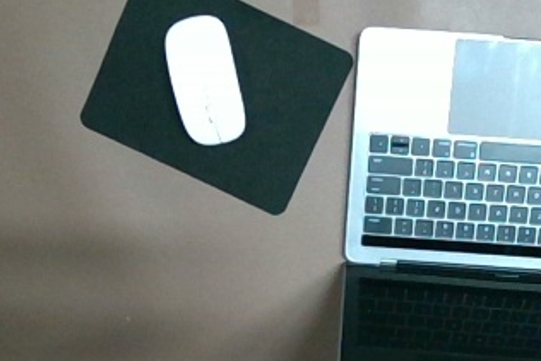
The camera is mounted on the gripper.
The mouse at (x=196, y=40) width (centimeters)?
approx. 5.8 cm

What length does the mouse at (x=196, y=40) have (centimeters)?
approx. 11.3 cm

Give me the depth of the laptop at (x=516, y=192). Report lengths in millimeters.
approx. 604 mm

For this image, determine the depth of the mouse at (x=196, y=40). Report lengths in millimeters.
approx. 579 mm

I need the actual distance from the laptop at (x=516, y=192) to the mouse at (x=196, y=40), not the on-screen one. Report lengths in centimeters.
approx. 31.6 cm

